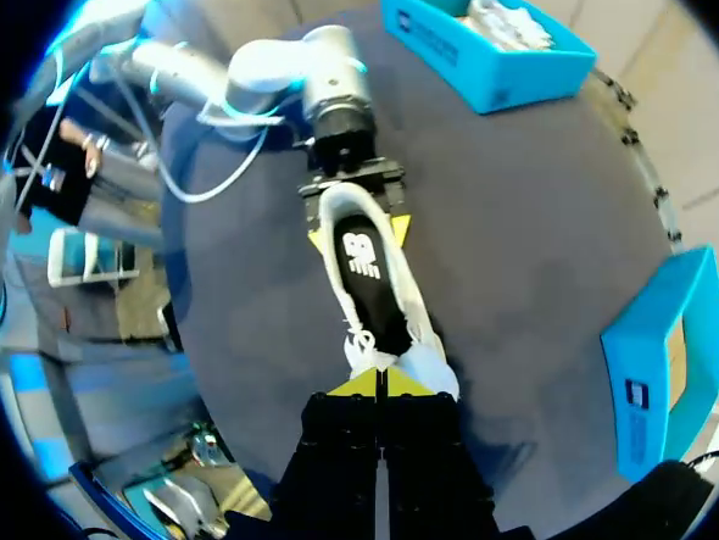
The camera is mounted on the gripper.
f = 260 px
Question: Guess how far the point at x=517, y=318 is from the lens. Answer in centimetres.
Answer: I'd say 28.9cm.

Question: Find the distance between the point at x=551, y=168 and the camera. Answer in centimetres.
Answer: The depth is 30.7cm.

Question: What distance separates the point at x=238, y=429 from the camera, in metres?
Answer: I'd say 0.333m.

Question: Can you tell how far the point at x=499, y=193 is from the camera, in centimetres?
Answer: The point at x=499, y=193 sits about 31.8cm away.

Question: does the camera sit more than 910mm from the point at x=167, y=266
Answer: no

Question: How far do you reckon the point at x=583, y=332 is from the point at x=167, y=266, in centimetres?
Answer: Somewhere around 73.2cm.

